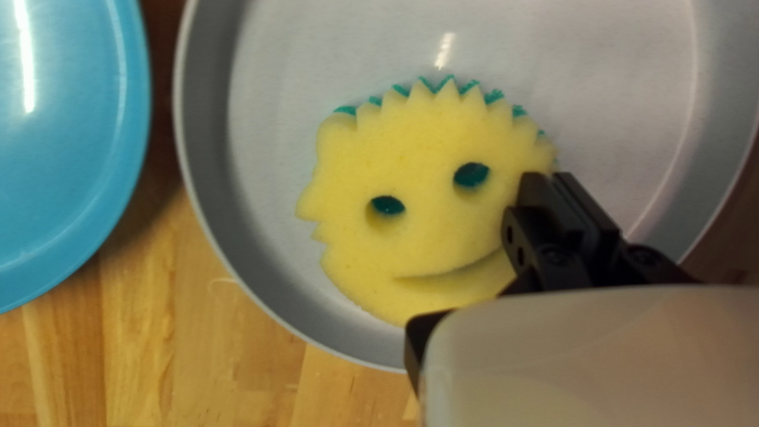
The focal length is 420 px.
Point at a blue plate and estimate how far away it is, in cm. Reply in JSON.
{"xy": [64, 158], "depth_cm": 17.5}
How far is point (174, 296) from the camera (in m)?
0.215
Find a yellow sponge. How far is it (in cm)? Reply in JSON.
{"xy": [427, 237], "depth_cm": 16.2}
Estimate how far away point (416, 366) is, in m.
0.091
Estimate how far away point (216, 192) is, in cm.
18.0
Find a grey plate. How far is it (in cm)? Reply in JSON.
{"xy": [265, 118], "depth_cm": 18.0}
